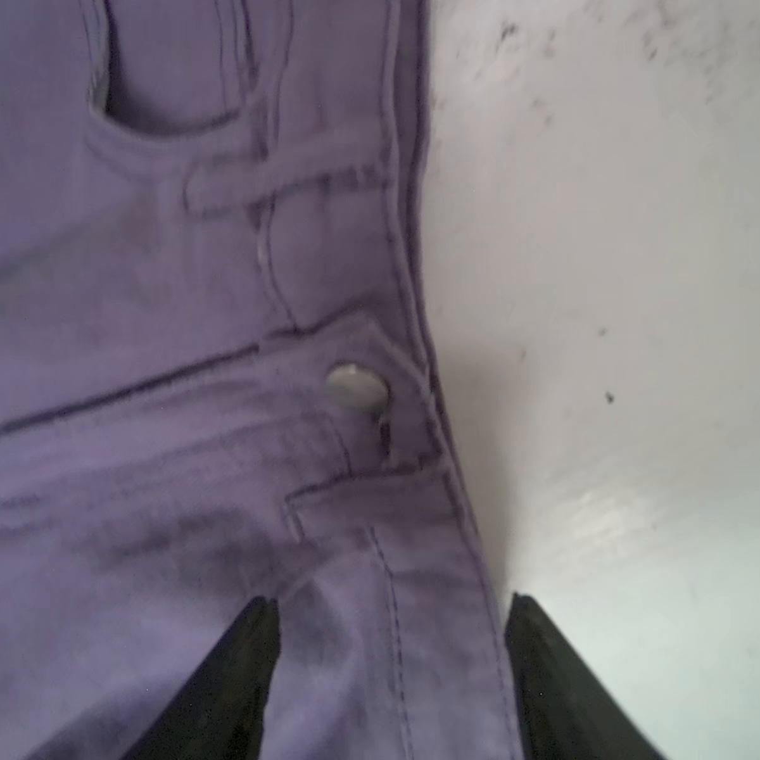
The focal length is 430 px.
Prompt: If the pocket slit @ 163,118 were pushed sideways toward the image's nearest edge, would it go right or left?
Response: Left

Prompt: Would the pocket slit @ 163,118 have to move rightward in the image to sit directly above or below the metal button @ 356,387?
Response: Yes

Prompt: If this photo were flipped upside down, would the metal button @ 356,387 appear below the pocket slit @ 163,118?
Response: No

